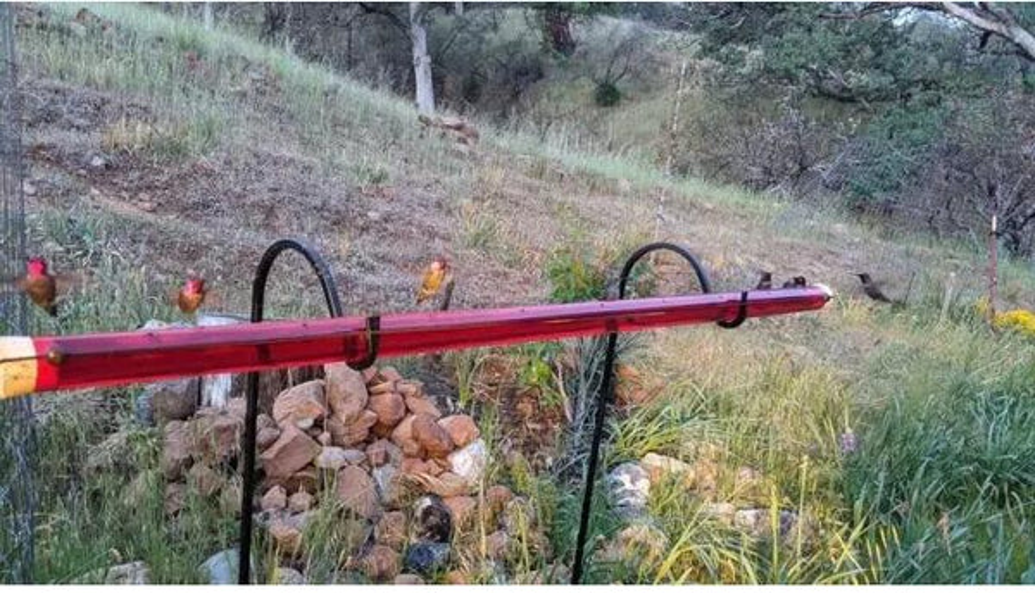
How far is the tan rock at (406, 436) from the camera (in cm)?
214.1
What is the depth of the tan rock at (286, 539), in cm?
172.9
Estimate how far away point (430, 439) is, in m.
2.12
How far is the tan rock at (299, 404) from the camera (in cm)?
207.4
